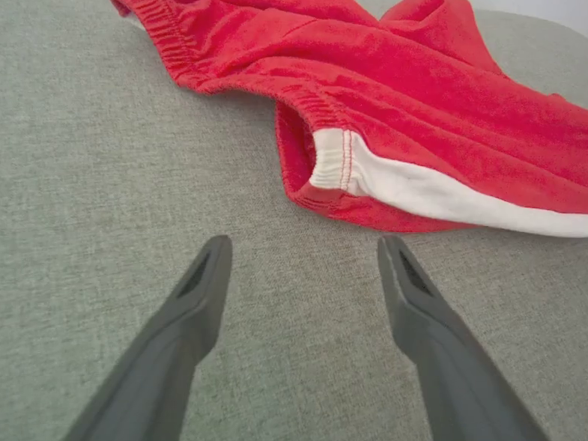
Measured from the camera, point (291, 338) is 149 mm away.
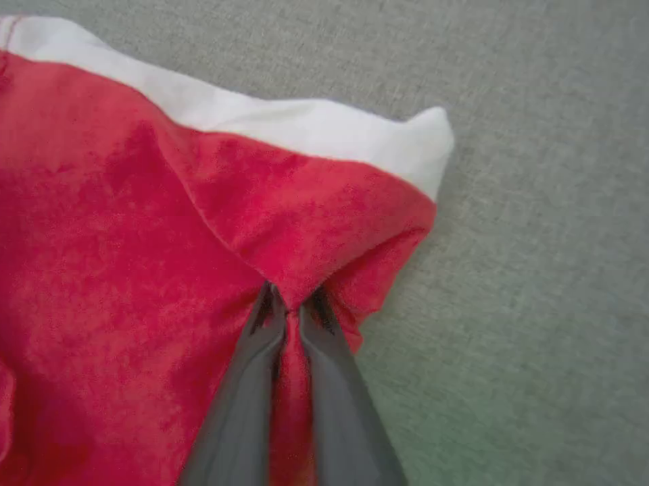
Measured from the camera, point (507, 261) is 107 mm away.
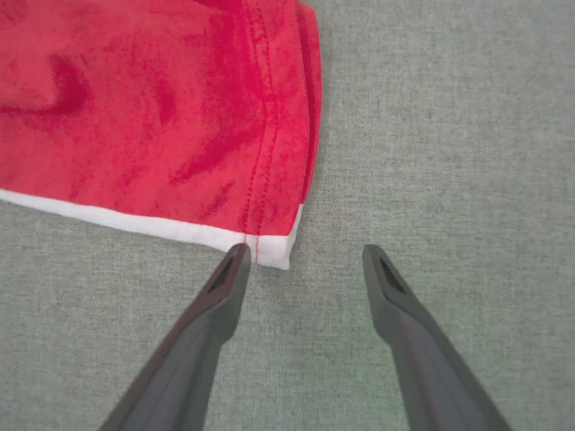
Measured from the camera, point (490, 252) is 111 mm away.
